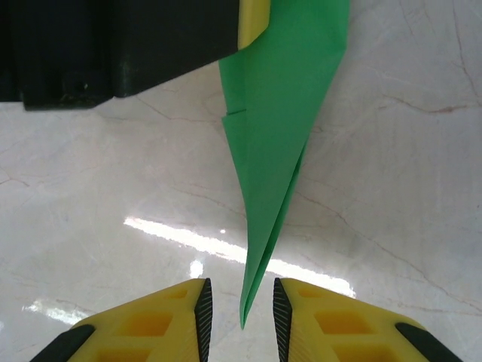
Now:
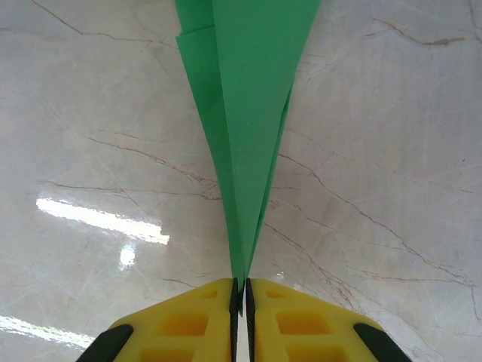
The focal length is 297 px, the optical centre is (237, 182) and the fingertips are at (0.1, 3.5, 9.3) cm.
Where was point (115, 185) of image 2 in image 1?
[190, 220]
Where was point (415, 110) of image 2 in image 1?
[426, 164]
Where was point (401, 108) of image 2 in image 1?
[414, 163]
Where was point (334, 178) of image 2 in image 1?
[357, 219]
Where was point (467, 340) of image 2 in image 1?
out of view
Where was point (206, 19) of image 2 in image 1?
[242, 105]
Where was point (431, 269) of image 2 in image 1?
[454, 302]
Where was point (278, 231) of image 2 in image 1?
[311, 260]
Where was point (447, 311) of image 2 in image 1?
[476, 343]
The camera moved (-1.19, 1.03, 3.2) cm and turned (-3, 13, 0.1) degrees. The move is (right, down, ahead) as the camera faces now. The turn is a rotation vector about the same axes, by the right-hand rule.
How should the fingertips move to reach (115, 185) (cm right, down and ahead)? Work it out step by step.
Match in image 1: (190, 220)
Lens distortion: small, but the point shifts too little to triangulate reliably
Estimated depth ~ 10.0 cm
Right of the camera = (x - centre x) * depth / focal length = (115 - 237) * 10.0 / 297 = -4.1 cm
Down from the camera = (y - centre y) * depth / focal length = (185 - 182) * 10.0 / 297 = 0.1 cm
Offset = (right, down, depth) - fingertips = (-4.1, 0.1, 10.0) - (0.1, 3.5, 9.3) = (-4.2, -3.4, 0.7) cm
Is that point where the fingertips would close? no
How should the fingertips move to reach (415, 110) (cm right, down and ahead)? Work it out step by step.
Match in image 1: (426, 164)
Lens distortion: small
Without the rotation = (426, 164) rotated by (3, -13, -0.1) degrees = (343, 151)
Parallax in x = 343 - 415 = -72 px
Pixels from centre = 343 - 237 = 106 px
Depth = (focal length * move right - pixels from centre * move ahead) / parallax = (297 * (-1.19) - 106 * 3.2) / (-72) = (-353.43 - 339.2) / (-72) = -692.63 / (-72) = 9.6 cm
Right of the camera = (x - centre x) * depth / focal length = (415 - 237) * 9.6 / 297 = 5.8 cm
Down from the camera = (y - centre y) * depth / focal length = (110 - 182) * 9.6 / 297 = -2.3 cm
Offset = (right, down, depth) - fingertips = (5.8, -2.3, 9.6) - (0.1, 3.5, 9.3) = (5.7, -5.8, 0.3) cm
Is that point where the fingertips would close? no
